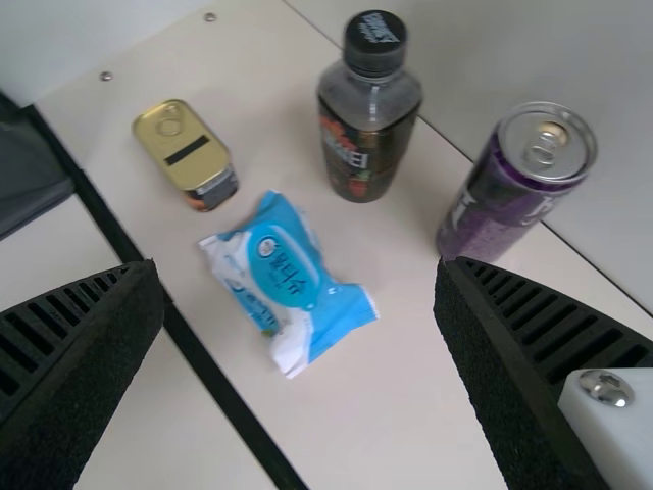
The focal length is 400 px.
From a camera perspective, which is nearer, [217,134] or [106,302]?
[106,302]

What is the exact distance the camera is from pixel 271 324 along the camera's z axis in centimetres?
32.7

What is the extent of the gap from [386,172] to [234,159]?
0.526ft

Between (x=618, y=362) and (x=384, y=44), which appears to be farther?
(x=384, y=44)

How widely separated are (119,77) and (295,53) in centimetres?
19.7

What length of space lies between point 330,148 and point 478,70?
5.44 inches

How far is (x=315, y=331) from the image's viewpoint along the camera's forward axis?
299mm

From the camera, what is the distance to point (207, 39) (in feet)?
1.510

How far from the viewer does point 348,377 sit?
32.1 centimetres

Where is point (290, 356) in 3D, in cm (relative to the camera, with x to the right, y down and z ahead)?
(-2.7, 8.3, 29.6)

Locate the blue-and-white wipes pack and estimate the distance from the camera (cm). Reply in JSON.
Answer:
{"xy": [291, 281], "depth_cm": 29.1}

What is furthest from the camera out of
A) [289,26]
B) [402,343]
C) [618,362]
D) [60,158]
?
[289,26]

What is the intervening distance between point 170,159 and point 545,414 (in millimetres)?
347

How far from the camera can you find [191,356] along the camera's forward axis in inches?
12.98

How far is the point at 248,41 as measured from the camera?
1.501ft

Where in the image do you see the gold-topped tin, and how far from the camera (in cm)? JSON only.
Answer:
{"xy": [184, 153], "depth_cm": 34.9}

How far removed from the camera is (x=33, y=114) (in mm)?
425

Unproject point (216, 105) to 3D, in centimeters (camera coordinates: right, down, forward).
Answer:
(-11.8, -14.8, 42.5)

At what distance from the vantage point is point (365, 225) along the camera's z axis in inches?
14.58
